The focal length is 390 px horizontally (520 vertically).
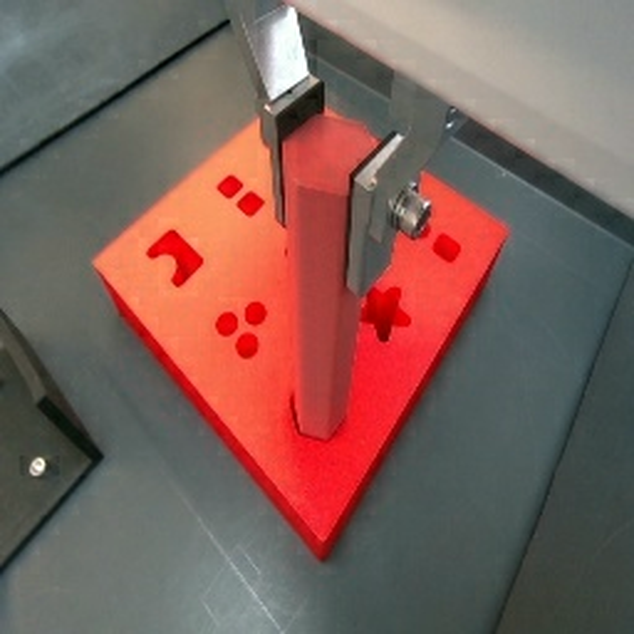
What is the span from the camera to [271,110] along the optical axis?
0.12 m

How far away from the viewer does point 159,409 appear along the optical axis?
0.29 metres

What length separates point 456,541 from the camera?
24.9 cm

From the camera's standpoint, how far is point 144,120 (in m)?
0.44

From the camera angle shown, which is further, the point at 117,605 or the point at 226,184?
the point at 226,184

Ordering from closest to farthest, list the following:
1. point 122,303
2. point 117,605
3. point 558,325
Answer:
1. point 117,605
2. point 122,303
3. point 558,325

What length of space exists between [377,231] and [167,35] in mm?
494

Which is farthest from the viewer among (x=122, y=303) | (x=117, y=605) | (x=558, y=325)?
(x=558, y=325)

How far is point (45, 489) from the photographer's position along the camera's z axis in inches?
10.11

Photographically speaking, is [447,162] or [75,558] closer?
[75,558]

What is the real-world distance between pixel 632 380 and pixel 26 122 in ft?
1.91

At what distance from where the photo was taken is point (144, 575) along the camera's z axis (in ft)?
0.79

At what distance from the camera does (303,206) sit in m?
0.12

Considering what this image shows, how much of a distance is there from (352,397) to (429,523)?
3.32 inches

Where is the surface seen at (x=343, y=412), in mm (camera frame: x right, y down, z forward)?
(19, 40, 218)

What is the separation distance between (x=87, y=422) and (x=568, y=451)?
1.121 feet

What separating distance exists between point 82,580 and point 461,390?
0.28 meters

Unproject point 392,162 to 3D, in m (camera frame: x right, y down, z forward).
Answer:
(0.023, -0.032, 0.106)

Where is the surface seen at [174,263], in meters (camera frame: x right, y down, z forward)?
(-0.101, -0.030, 0.287)

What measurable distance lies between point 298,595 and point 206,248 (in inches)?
7.48

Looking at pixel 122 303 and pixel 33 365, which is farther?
pixel 122 303

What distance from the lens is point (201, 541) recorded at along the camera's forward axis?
24.9 cm

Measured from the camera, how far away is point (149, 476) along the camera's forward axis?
0.27 metres
